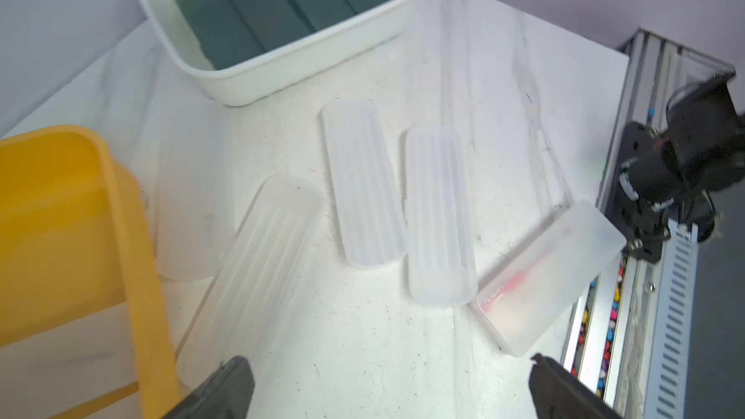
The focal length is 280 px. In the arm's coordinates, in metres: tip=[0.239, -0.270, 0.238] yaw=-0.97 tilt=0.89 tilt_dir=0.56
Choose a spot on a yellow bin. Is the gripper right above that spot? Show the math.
Yellow bin: pixel (76, 254)
Where the gripper would land: (385, 357)
Error right in the image: about -0.330 m
Error up in the image: about 0.093 m
Image right, in the arm's axes = (cos(yaw), sin(yaw)) = (cos(-0.97), sin(-0.97)) = (0.565, -0.825)
Image up, in the arm's axes = (-sin(yaw), cos(yaw)) = (0.825, 0.565)
Move = error right * image right + error up * image up = -0.330 * (0.565, -0.825) + 0.093 * (0.825, 0.565) = (-0.110, 0.325) m
Goal = tip + move = (0.239, -0.270) + (-0.110, 0.325) = (0.129, 0.055) m
Distance to move = sqrt((-0.110)^2 + 0.325^2) = 0.343 m
Lined up (within 0.02 m)? 0.343 >= 0.02, so no
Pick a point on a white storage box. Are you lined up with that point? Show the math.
White storage box: pixel (236, 85)
Where the gripper would land: (385, 357)
Error right in the image: about -0.188 m
Error up in the image: about 0.283 m
Image right, in the arm's axes = (cos(yaw), sin(yaw)) = (cos(-0.97), sin(-0.97)) = (0.565, -0.825)
Image up, in the arm's axes = (-sin(yaw), cos(yaw)) = (0.825, 0.565)
Move = error right * image right + error up * image up = -0.188 * (0.565, -0.825) + 0.283 * (0.825, 0.565) = (0.127, 0.315) m
Goal = tip + move = (0.239, -0.270) + (0.127, 0.315) = (0.366, 0.045) m
Distance to move = sqrt(0.127^2 + 0.315^2) = 0.340 m
Lined up (within 0.02 m)? 0.340 >= 0.02, so no
